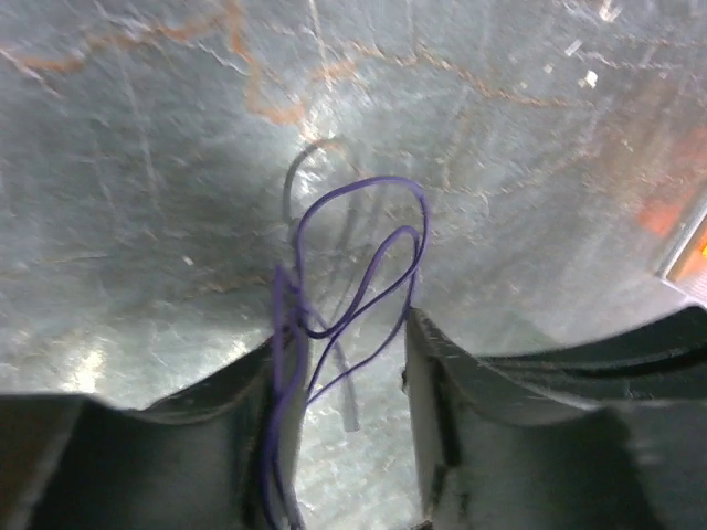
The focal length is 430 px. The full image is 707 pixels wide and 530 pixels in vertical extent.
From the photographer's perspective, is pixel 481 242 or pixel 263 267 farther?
pixel 481 242

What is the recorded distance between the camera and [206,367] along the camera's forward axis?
0.136 m

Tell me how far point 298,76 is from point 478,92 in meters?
0.066

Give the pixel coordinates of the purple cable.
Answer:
[293, 320]

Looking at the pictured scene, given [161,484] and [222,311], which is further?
[222,311]

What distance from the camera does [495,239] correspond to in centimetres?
19.6

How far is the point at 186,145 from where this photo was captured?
9.6 cm

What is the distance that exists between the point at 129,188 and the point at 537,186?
0.536 feet

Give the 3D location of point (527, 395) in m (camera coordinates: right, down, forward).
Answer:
(0.030, 0.024, 0.079)

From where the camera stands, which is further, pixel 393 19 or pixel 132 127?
pixel 393 19

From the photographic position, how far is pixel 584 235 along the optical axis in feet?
0.830

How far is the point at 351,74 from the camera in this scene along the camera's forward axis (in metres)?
0.110

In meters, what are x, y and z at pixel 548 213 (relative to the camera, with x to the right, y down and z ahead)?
(0.093, -0.026, 0.212)

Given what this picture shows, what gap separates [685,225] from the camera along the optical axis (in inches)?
14.49

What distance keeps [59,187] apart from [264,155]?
45 millimetres

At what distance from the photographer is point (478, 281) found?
0.208 meters

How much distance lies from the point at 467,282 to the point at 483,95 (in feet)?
0.289

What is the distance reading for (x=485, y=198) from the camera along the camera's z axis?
174 millimetres
